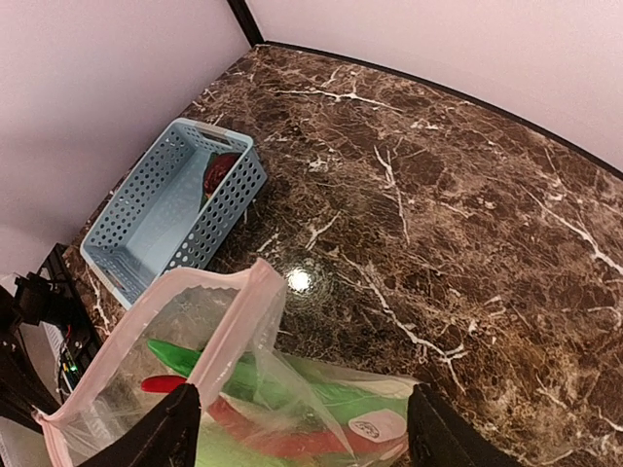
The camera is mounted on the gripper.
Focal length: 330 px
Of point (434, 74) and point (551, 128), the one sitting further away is point (434, 74).
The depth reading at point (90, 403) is 16.0 cm.
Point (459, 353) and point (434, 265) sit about 11.3 cm from each other.
